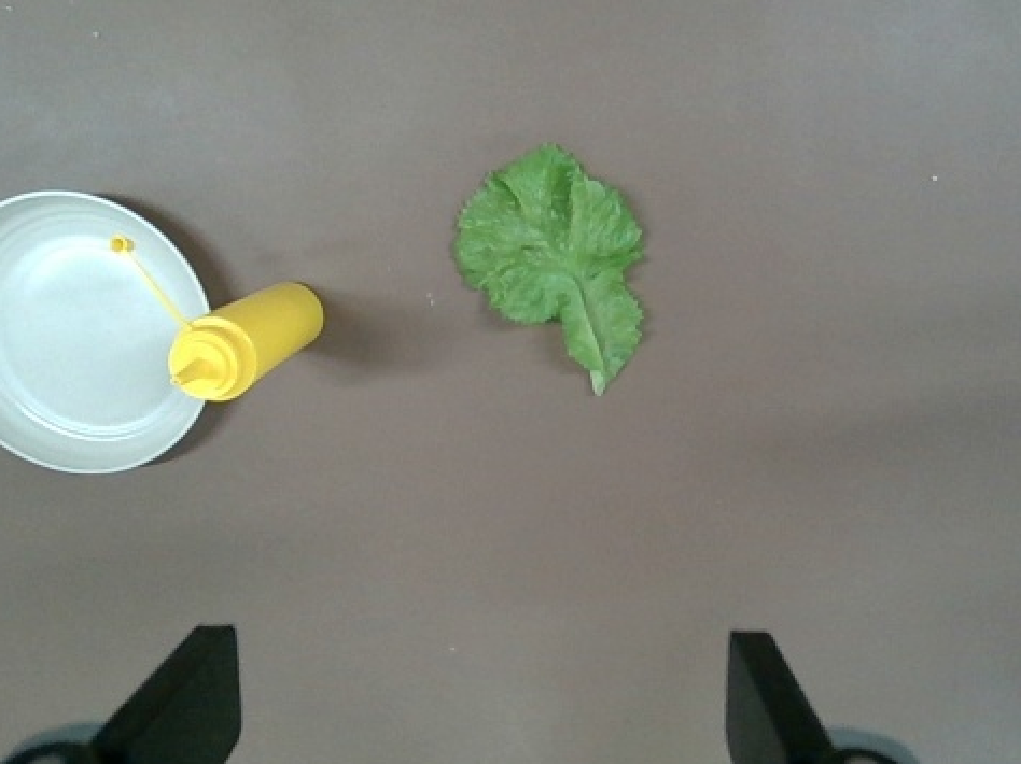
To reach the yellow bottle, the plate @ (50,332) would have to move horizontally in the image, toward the right.
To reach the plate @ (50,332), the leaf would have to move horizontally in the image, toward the left.
